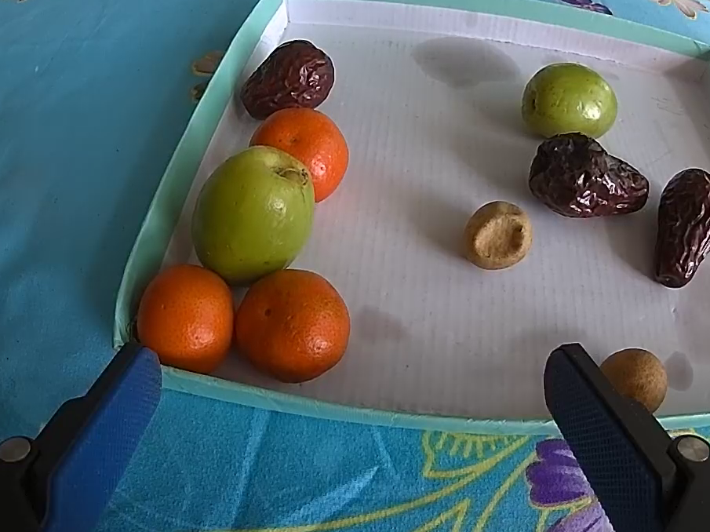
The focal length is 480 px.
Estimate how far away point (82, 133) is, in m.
0.231
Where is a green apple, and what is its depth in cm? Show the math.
Position in the image: (253, 209)
Opposite edges: (203, 185), (303, 245)
Size in the image = √((303 − 203)² + (245 − 185)²) = 117 px
True size ≈ 3.7 cm
Depth = focal length × true size / size in the image = 480 × 3.7 / 117 = 15.2 cm
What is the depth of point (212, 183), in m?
0.150
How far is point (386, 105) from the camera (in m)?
0.234
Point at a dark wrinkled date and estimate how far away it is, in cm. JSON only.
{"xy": [693, 213], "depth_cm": 16.2}
